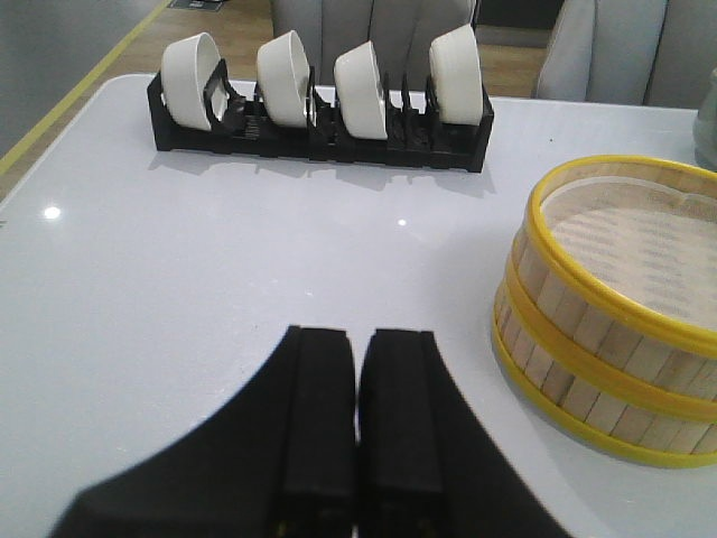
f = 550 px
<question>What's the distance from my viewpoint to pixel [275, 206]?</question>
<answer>0.602 m</answer>
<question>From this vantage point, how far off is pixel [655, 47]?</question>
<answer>0.996 m</answer>
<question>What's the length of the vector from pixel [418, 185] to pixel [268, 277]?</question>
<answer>0.235 m</answer>
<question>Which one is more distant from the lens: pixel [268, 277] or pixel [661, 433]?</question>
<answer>pixel [268, 277]</answer>
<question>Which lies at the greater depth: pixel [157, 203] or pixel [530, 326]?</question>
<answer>pixel [157, 203]</answer>
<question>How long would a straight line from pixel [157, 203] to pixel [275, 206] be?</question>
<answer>0.124 m</answer>
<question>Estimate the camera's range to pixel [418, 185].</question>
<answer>0.657 m</answer>
